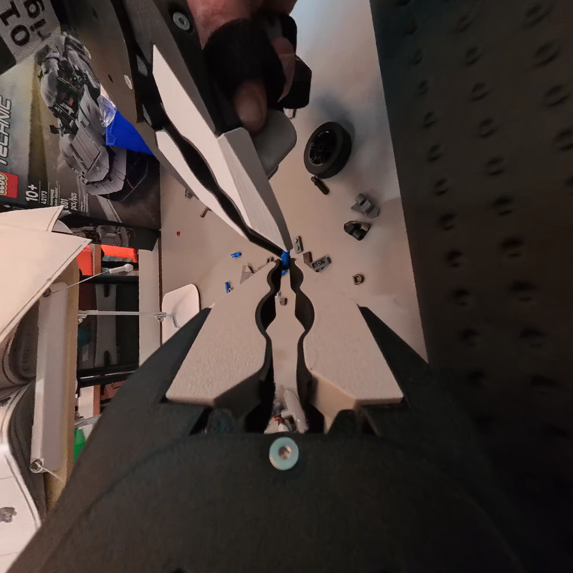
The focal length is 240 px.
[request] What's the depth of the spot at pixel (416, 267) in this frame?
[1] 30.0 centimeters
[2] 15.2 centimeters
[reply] 2
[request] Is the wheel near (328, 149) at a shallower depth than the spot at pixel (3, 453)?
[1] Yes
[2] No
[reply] 1
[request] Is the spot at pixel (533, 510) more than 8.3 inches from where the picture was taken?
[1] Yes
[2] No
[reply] 2
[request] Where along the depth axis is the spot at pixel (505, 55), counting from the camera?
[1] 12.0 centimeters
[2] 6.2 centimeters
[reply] 1
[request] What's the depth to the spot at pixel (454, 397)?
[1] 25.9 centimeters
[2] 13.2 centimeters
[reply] 2
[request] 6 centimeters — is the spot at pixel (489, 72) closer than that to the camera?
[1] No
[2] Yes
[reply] 1
